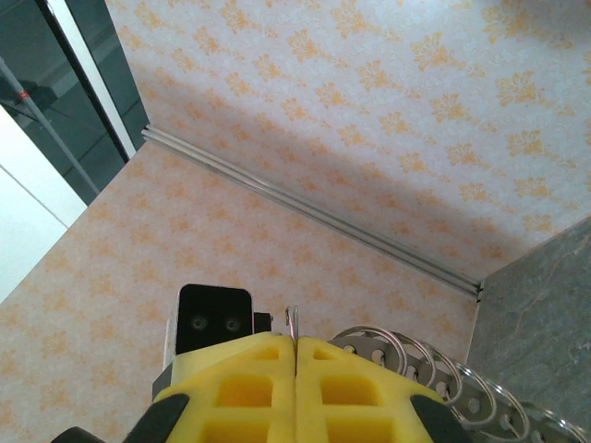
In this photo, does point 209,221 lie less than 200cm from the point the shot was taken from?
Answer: Yes
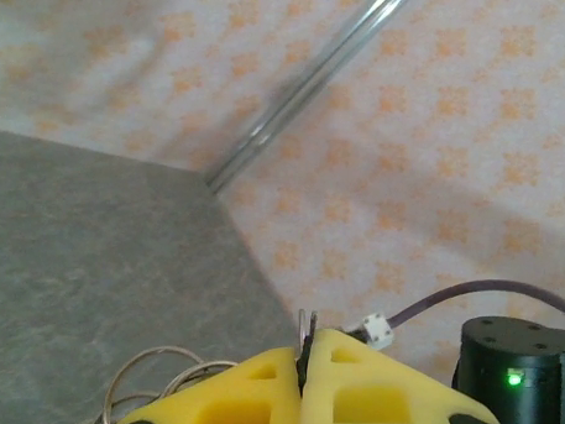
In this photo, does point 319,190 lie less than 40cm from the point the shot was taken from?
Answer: No
